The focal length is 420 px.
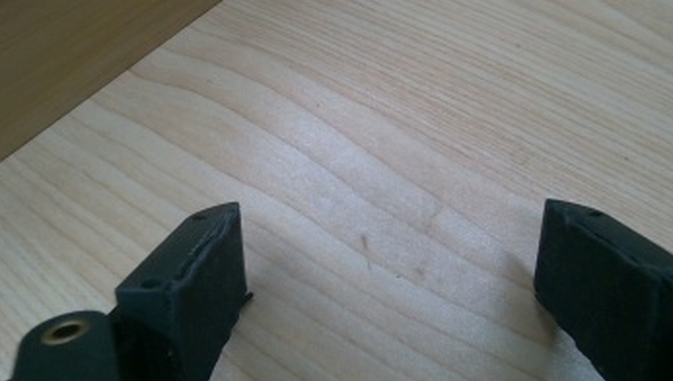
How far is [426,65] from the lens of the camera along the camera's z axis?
0.142 meters

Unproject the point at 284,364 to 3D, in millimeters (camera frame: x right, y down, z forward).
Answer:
(-12, 39, 95)

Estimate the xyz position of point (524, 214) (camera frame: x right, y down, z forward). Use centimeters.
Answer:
(5.1, 0.7, 11.2)

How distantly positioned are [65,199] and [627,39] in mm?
189

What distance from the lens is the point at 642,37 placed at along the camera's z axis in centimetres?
14.5

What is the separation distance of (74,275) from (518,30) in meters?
0.159

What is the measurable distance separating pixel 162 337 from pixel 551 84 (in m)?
0.133

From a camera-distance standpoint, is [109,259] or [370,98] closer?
[109,259]

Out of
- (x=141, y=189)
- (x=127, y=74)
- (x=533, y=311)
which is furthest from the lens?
(x=127, y=74)

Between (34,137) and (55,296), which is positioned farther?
(34,137)

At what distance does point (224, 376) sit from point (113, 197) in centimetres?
6.0

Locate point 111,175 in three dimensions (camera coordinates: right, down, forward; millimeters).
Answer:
(-64, -4, 124)

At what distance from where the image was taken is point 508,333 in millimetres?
97

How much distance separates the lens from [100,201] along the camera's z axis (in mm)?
119

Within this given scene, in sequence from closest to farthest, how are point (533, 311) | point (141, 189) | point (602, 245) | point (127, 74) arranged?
point (602, 245) < point (533, 311) < point (141, 189) < point (127, 74)

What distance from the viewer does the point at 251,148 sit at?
0.415 feet

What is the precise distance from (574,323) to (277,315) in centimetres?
6.4

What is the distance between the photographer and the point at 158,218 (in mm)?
116

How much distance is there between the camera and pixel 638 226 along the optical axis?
0.109 metres

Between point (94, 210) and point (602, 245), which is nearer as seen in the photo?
point (602, 245)

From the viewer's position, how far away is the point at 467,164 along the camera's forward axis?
0.121 m

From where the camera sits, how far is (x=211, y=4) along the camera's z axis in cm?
15.9

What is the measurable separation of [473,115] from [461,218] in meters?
0.037
